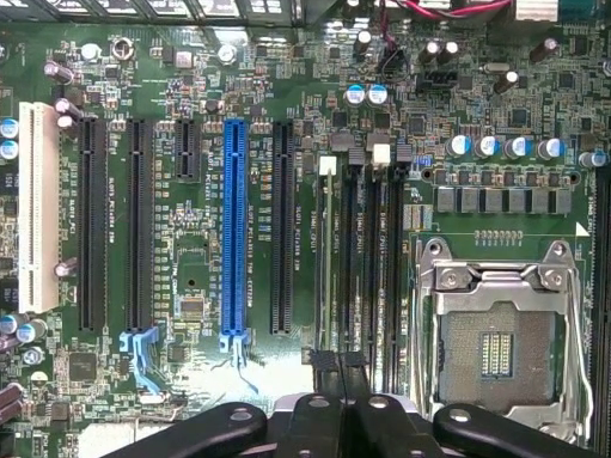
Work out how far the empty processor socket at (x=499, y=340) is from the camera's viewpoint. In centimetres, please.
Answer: Around 20.9 cm.
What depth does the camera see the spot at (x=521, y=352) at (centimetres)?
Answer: Around 20.8 cm.
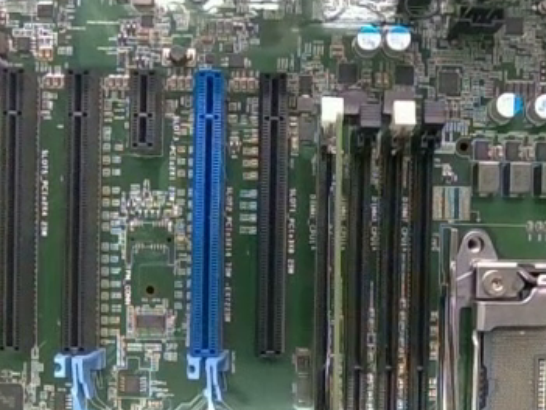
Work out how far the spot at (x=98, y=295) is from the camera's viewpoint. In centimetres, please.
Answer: Around 20.4 cm.
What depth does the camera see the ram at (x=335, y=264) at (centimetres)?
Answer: Around 19.8 cm.
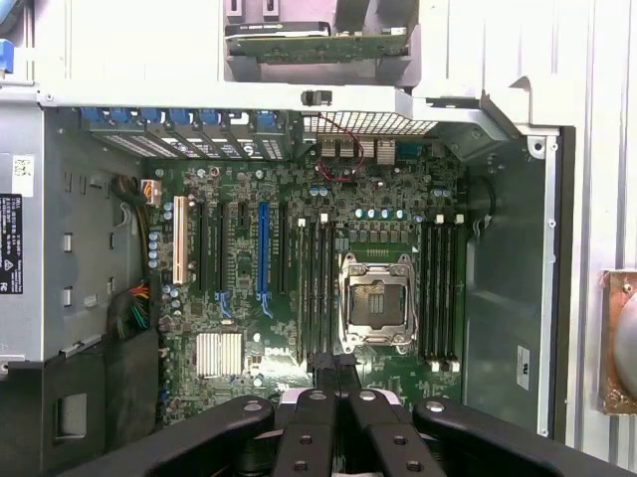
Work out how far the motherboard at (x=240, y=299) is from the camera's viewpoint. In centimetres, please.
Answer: Around 40.1 cm.
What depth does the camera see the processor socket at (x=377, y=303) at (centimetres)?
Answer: Around 40.2 cm.
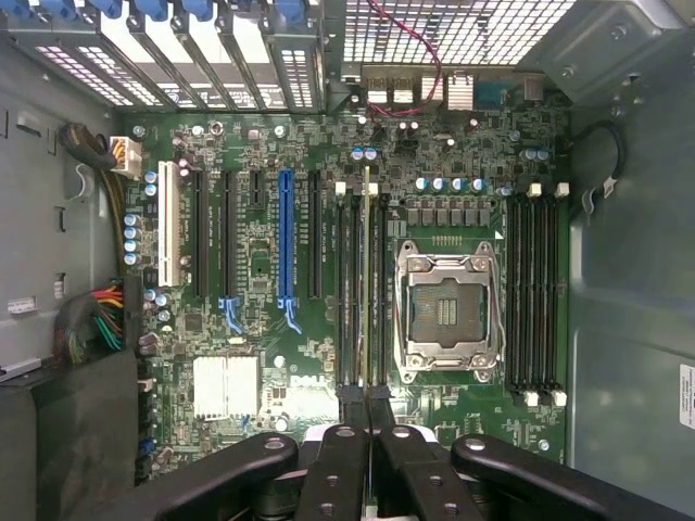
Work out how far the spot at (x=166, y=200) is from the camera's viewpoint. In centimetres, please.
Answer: Around 29.3 cm.
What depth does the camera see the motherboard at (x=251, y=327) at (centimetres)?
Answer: Around 30.7 cm.
